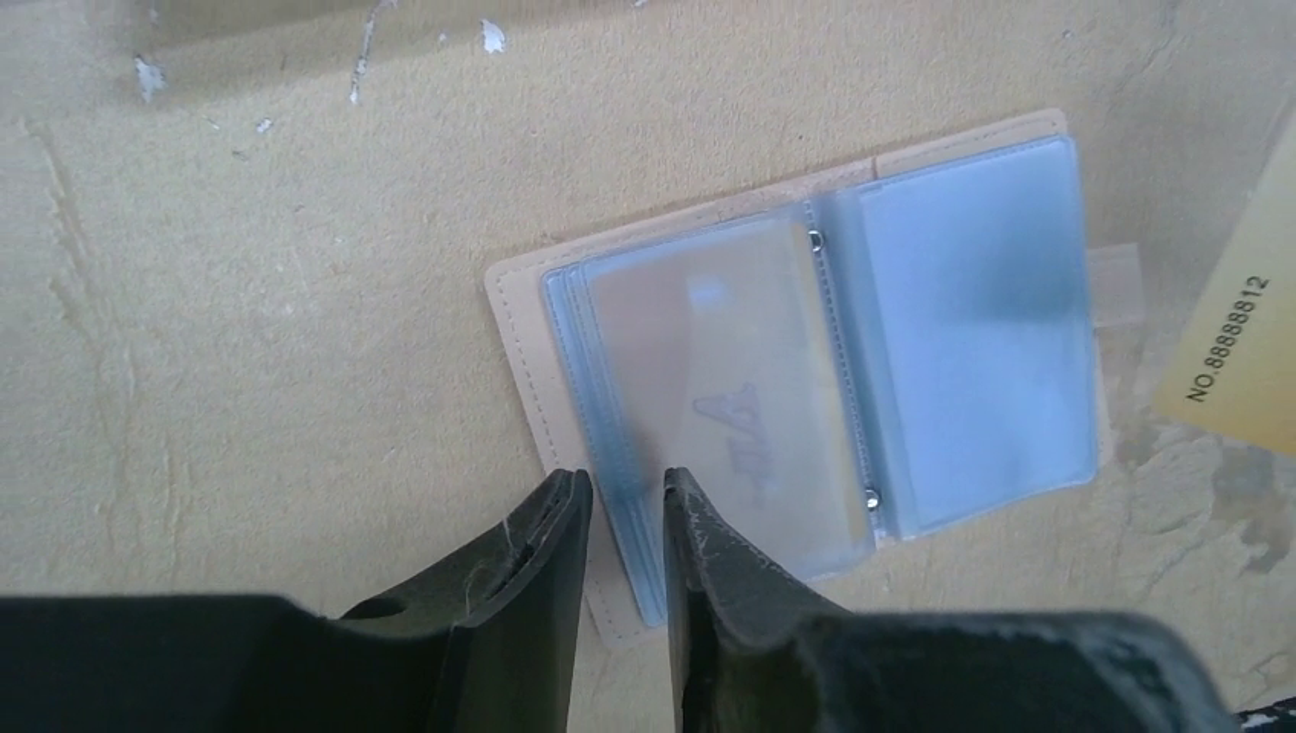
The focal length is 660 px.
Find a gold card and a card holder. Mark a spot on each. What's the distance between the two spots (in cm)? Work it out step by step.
Gold card: at (1226, 390), depth: about 20.4 cm
Card holder: at (826, 350), depth: about 17.1 cm
Offset in the image plane: about 13.6 cm
Depth offset = 20.4 - 17.1 = 3.3 cm
Distance = sqrt(offset in the image plane^2 + depth offset^2) = sqrt(13.6^2 + 3.3^2) = 14.0 cm
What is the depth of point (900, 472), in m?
0.176
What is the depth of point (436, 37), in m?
0.145
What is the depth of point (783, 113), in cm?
16.4
